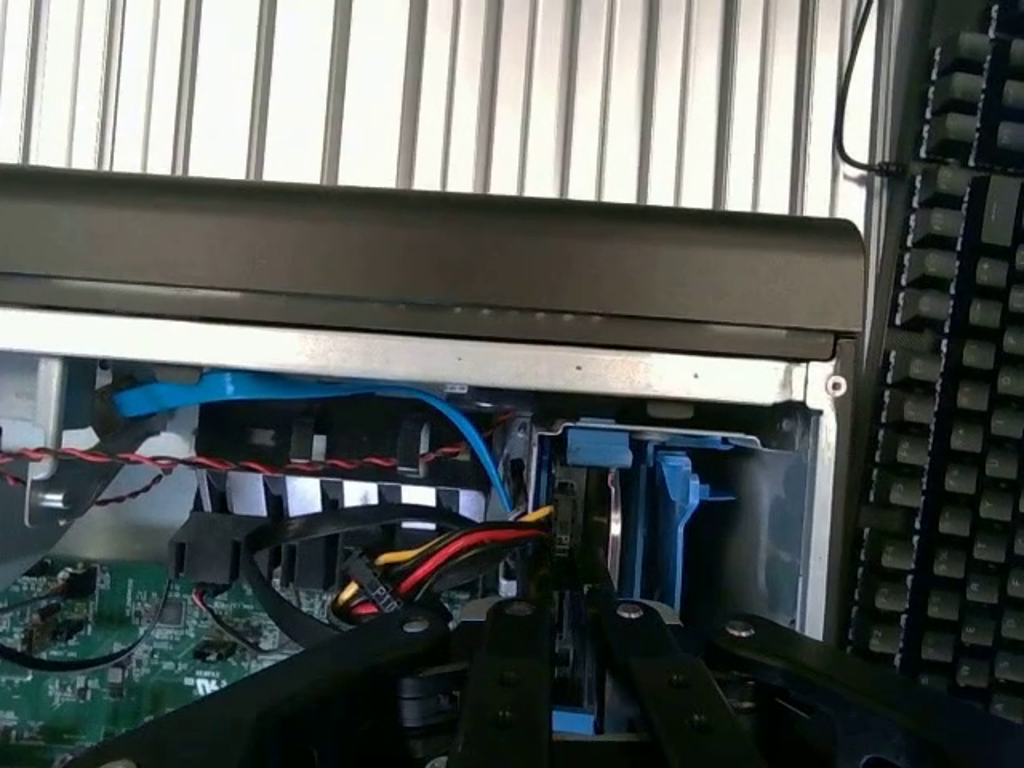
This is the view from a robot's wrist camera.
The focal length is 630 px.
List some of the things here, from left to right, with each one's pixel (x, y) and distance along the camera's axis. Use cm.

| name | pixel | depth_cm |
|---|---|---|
| green circuit board | [47, 719] | 30.5 |
| black cable | [90, 664] | 30.2 |
| black cable | [199, 596] | 28.7 |
| black cable | [885, 168] | 31.0 |
| black keyboard | [940, 597] | 28.1 |

